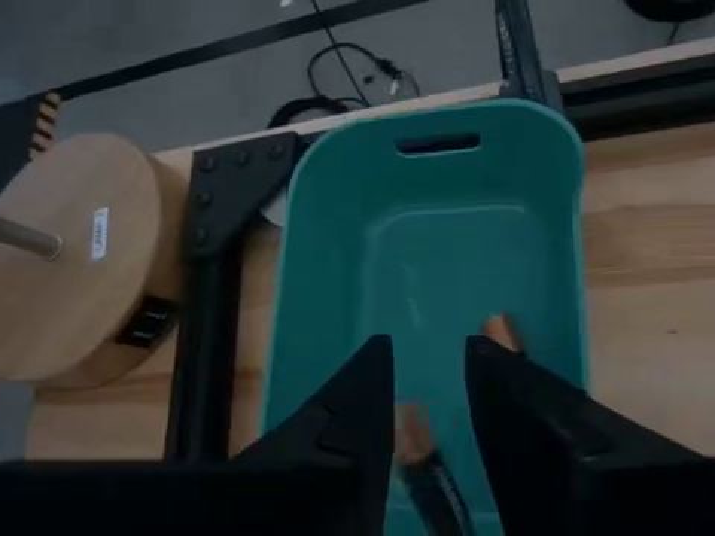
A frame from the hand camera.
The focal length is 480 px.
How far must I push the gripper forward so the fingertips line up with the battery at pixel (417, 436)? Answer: 5.8 cm
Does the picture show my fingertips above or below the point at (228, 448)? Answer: above
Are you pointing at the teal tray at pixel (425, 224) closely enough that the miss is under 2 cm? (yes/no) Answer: yes
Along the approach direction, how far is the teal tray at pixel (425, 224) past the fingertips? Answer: 11.9 cm
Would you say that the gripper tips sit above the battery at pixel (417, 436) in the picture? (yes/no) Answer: yes
